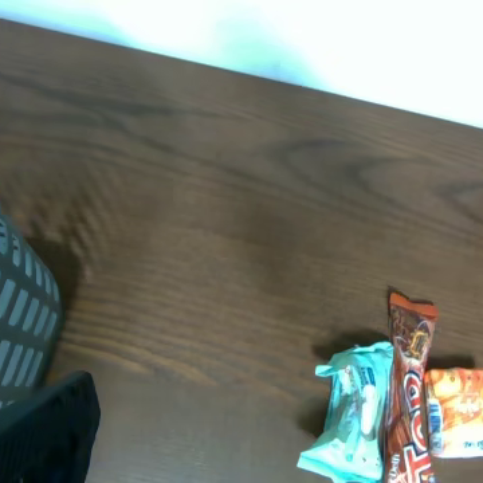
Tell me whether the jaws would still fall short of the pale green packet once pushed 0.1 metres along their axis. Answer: yes
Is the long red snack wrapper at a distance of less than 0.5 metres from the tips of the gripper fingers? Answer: yes
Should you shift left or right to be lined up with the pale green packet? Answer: right
